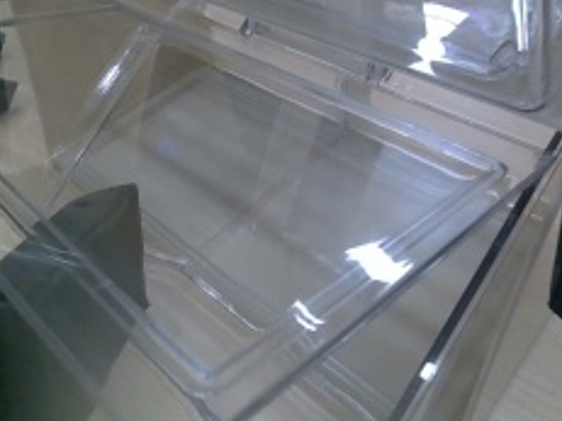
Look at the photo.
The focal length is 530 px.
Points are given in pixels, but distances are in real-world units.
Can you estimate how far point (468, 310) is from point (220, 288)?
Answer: approx. 154mm
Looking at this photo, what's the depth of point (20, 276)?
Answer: approx. 68mm
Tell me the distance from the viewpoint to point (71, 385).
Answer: approx. 73mm
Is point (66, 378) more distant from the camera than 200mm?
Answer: no
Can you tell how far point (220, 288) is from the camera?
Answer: approx. 242mm
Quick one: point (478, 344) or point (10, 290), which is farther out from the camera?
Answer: point (478, 344)
